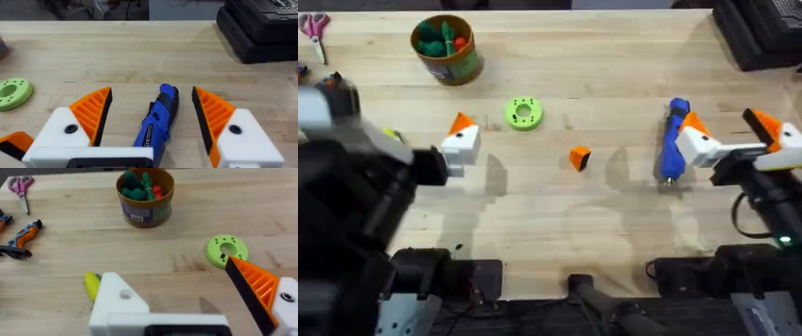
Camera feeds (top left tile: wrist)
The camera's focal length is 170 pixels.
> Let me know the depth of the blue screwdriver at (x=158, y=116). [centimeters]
31.6
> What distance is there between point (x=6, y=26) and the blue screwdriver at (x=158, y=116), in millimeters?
699
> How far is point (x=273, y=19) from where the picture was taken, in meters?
0.379
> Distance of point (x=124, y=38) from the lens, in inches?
22.2
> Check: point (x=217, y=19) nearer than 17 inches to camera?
no
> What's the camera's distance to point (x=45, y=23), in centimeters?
65.0
